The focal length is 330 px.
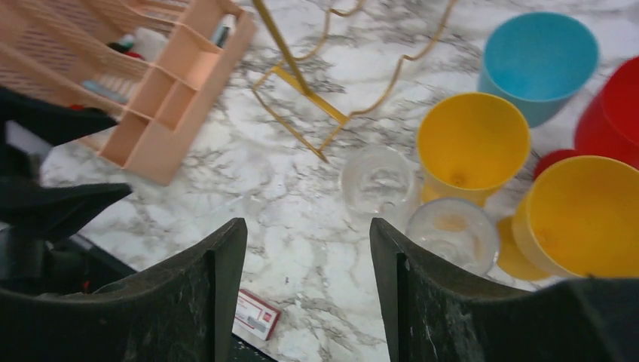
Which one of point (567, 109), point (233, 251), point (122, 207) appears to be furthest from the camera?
point (122, 207)

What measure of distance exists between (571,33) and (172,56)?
52.6 centimetres

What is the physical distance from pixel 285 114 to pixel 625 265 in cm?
42.7

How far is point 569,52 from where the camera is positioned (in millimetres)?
265

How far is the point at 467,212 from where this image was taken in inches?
7.74

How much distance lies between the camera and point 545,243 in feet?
1.01

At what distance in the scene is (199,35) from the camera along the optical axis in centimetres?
52.9

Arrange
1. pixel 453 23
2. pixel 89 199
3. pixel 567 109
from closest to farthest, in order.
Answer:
1. pixel 89 199
2. pixel 567 109
3. pixel 453 23

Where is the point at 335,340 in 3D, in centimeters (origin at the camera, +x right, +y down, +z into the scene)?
(1.7, 19.0, 39.4)

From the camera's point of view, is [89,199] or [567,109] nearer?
[89,199]

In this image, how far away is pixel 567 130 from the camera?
38.8 centimetres

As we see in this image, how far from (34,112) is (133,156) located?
150 mm

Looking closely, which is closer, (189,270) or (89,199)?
(189,270)

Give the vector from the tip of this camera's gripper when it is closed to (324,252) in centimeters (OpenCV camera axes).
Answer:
(0.9, 7.2, 28.1)

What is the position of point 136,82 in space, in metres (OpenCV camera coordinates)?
(-0.358, -0.194, 0.628)

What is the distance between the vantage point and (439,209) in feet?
0.66

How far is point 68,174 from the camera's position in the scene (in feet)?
2.04

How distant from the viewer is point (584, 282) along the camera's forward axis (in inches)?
1.34

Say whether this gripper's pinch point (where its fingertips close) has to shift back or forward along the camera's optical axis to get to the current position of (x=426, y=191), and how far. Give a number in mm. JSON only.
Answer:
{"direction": "forward", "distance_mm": 135}

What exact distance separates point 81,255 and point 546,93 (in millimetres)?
670

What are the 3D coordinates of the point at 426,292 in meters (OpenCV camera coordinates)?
(0.023, 0.024, 0.072)

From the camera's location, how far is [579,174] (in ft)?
0.81

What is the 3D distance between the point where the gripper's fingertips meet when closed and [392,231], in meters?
0.04

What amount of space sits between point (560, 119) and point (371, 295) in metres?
0.31

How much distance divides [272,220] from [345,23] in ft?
1.12

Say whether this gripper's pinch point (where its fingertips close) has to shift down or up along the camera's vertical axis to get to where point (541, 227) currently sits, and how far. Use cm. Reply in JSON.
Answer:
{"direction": "down", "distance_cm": 2.4}

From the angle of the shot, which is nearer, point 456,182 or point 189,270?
point 189,270
